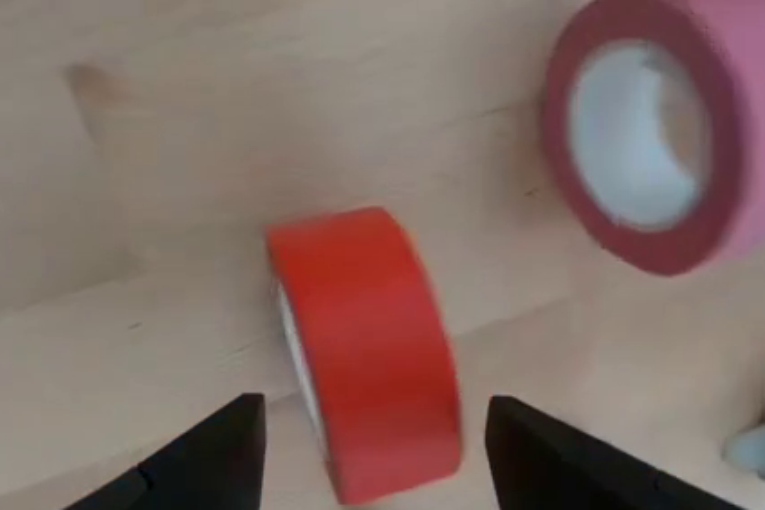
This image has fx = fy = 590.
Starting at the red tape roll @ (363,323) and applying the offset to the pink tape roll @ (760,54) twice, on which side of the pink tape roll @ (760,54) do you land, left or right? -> right
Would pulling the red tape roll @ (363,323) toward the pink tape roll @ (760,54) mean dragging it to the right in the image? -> yes
